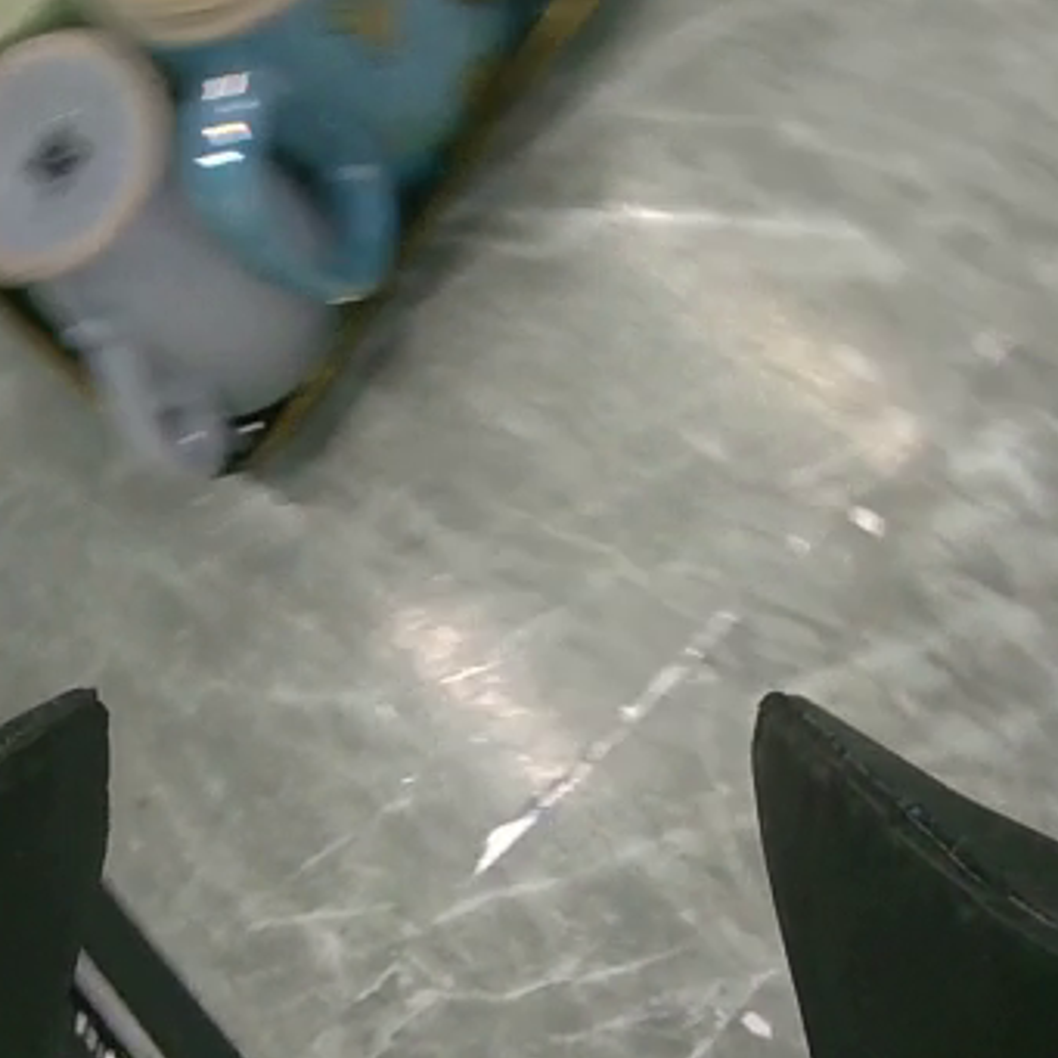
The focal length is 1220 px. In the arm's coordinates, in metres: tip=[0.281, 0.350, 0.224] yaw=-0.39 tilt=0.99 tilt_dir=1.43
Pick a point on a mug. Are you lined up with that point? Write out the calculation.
Mug: at (54, 193)
Where the gripper would land if lowered vertically: (720, 689)
Error right in the picture ≈ -0.146 m
Error up in the picture ≈ 0.125 m
Picture right, in the arm's axes = (cos(yaw), sin(yaw)) = (cos(-0.39), sin(-0.39)) = (0.925, -0.380)
Picture up, in the arm's axes = (-sin(yaw), cos(yaw)) = (0.380, 0.925)
Move = error right × picture right + error up × picture up = -0.146 × (0.925, -0.380) + 0.125 × (0.380, 0.925) = (-0.088, 0.171) m
Goal = tip + move = (0.281, 0.350) + (-0.088, 0.171) = (0.193, 0.521) m
Length of the move = √((-0.088)² + 0.171²) = 0.192 m
Lined up (within 0.02 m)? 0.192 ≥ 0.02, so no
